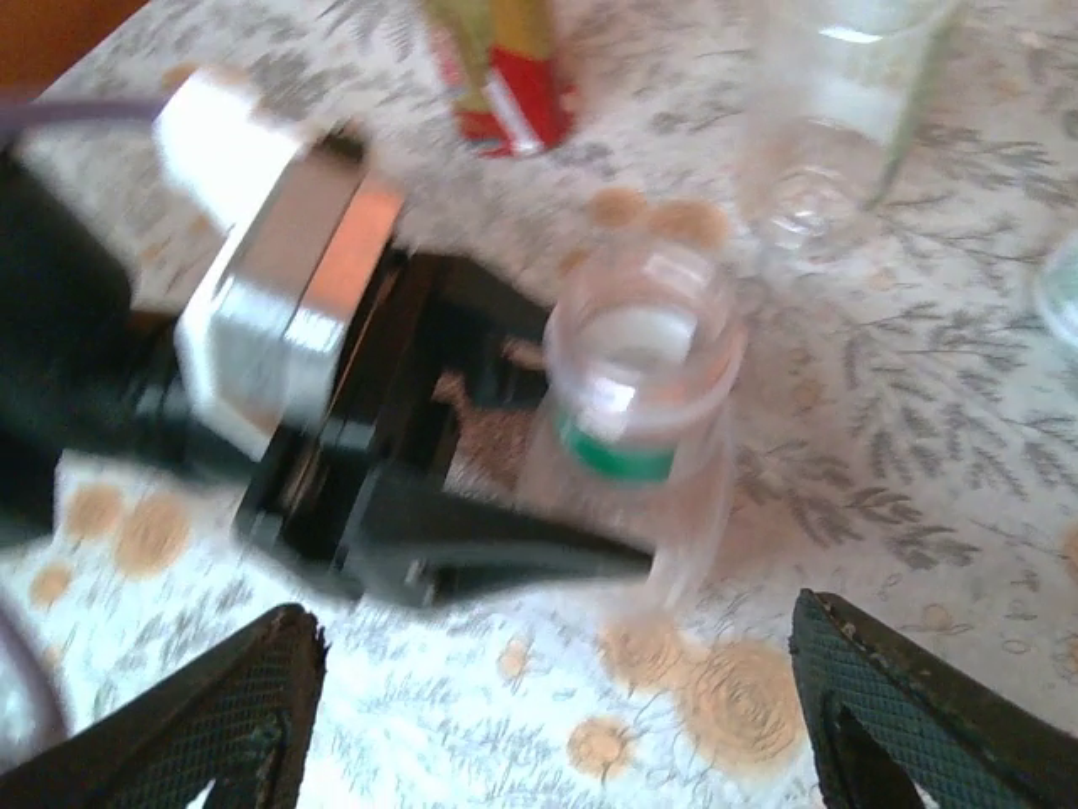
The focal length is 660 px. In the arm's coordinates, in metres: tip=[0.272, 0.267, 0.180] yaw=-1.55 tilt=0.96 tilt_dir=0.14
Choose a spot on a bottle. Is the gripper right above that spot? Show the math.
Bottle: at (639, 380)
Going straight down, the gripper lands at: (635, 703)
Offset right in the picture ≈ 0.015 m
Offset up in the picture ≈ 0.050 m
Picture right, in the arm's axes = (cos(yaw), sin(yaw)) = (cos(-1.55), sin(-1.55)) = (0.021, -1.000)
Picture up, in the arm's axes = (-sin(yaw), cos(yaw)) = (1.000, 0.021)
Move = offset right * picture right + offset up * picture up = 0.015 * (0.021, -1.000) + 0.050 * (1.000, 0.021) = (0.050, -0.014) m
Target = tip + move = (0.272, 0.267) + (0.050, -0.014) = (0.322, 0.253) m
Distance to move = sqrt(0.050^2 + (-0.014)^2) = 0.052 m
Lined up (within 0.02 m)? 0.052 >= 0.02, so no
